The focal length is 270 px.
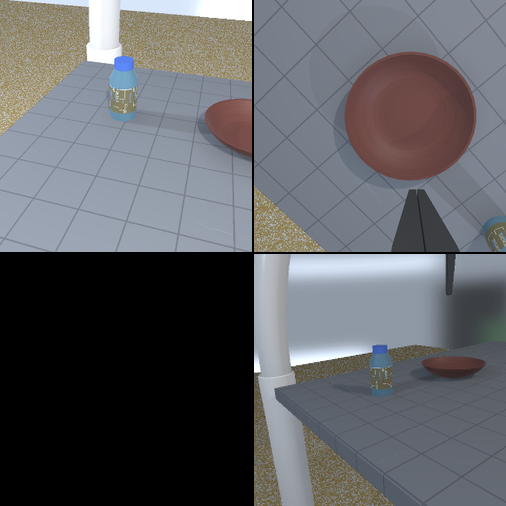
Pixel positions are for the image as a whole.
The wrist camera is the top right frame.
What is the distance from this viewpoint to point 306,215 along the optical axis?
1.303 ft

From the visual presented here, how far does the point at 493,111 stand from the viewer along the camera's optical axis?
0.339 meters

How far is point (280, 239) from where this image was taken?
1.410 m

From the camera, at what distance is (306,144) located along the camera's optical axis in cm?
37.1

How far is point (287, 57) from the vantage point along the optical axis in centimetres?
34.4

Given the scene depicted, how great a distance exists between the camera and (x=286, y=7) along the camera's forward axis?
13.00 inches

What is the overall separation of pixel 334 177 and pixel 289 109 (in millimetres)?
107

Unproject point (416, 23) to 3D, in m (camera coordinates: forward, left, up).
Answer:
(0.322, -0.043, 0.121)

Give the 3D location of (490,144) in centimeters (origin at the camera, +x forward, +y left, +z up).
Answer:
(35.0, -14.5, -2.4)

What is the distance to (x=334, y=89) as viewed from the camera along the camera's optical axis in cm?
34.9

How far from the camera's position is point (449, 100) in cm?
33.2

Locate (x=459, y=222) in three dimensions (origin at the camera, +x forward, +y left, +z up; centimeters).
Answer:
(38.1, -11.3, -13.6)

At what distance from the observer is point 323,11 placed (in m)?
0.328
